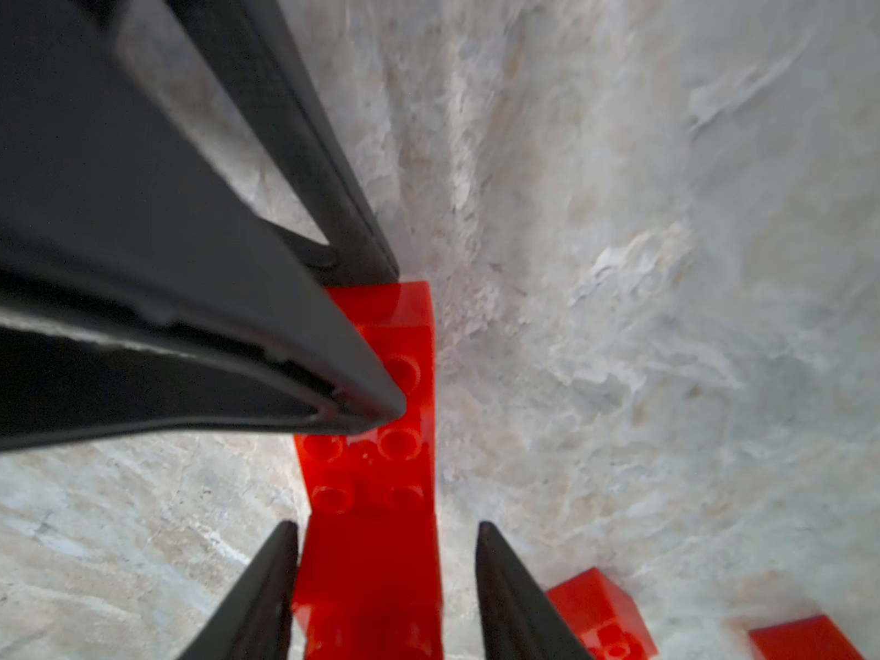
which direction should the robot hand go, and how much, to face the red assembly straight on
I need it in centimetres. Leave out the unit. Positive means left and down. +0.5, -3.0
